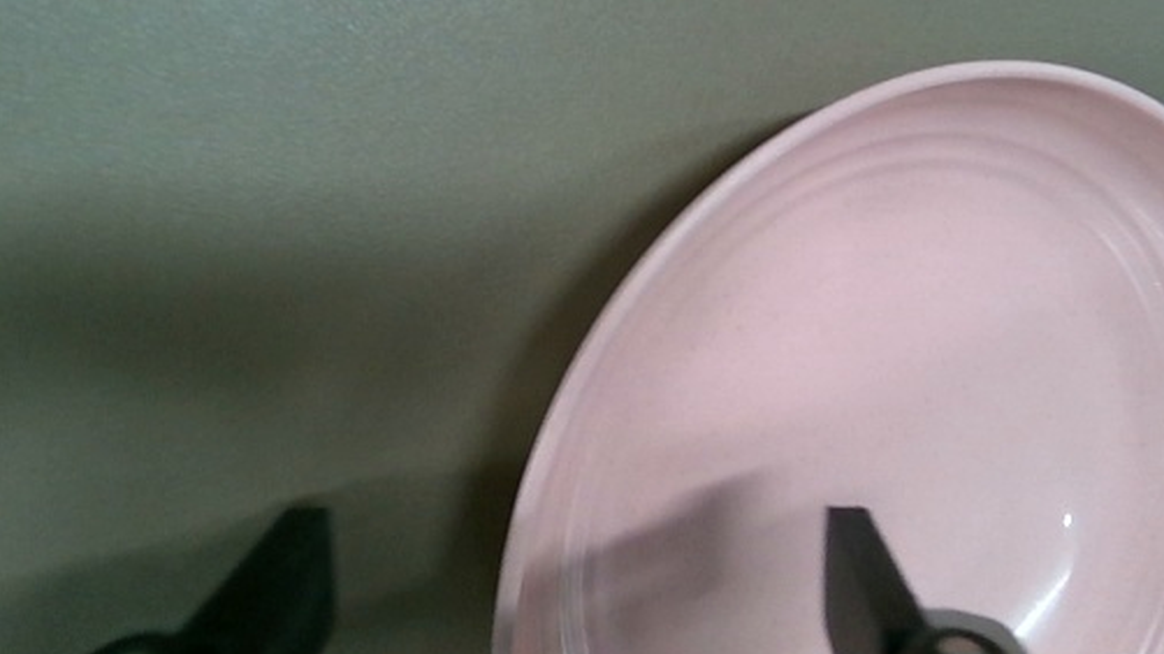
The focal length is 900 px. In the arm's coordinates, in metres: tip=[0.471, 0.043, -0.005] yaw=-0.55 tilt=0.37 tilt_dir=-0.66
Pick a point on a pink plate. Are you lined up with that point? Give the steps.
Pink plate: at (986, 309)
Spot straight below the gripper: (579, 533)
Offset right in the picture: about 0.096 m
Offset up in the picture: about 0.031 m
Picture right, in the arm's axes = (cos(yaw), sin(yaw)) = (cos(-0.55), sin(-0.55)) = (0.853, -0.523)
Picture up, in the arm's axes = (-sin(yaw), cos(yaw)) = (0.523, 0.853)
Move = offset right * picture right + offset up * picture up = 0.096 * (0.853, -0.523) + 0.031 * (0.523, 0.853) = (0.098, -0.024) m
New position = tip + move = (0.471, 0.043) + (0.098, -0.024) = (0.569, 0.019) m
Length of the move = sqrt(0.098^2 + (-0.024)^2) = 0.101 m
Lined up (within 0.02 m)? 0.101 >= 0.02, so no
